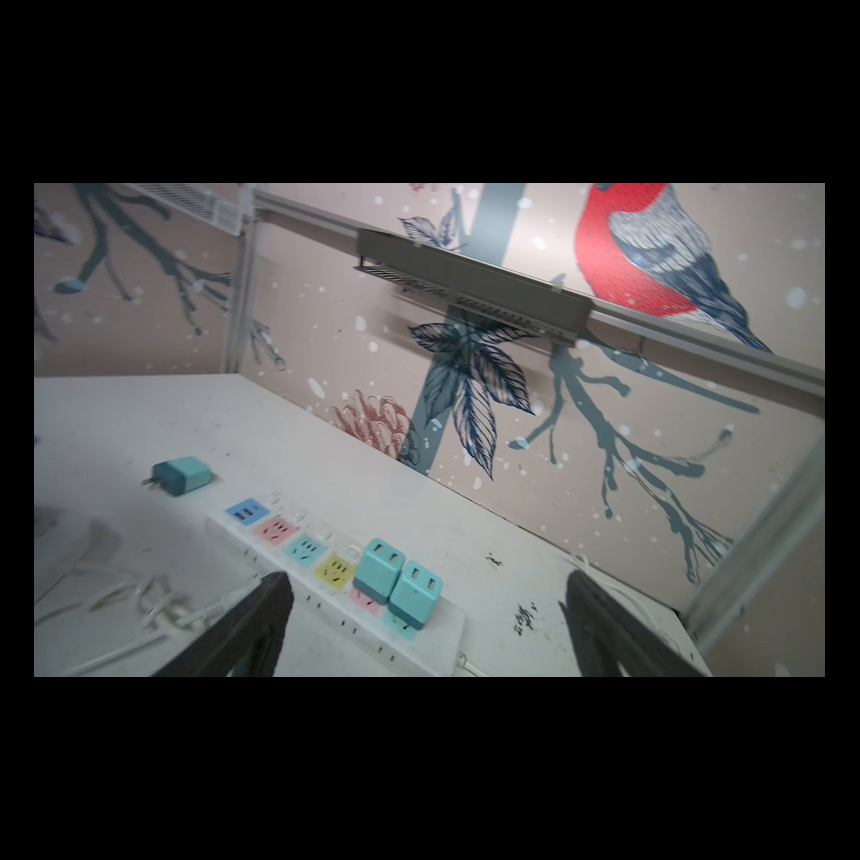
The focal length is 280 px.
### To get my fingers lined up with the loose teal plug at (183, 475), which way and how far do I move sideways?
Left: 30.0 cm.

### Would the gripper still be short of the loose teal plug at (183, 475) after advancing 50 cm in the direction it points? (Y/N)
N.

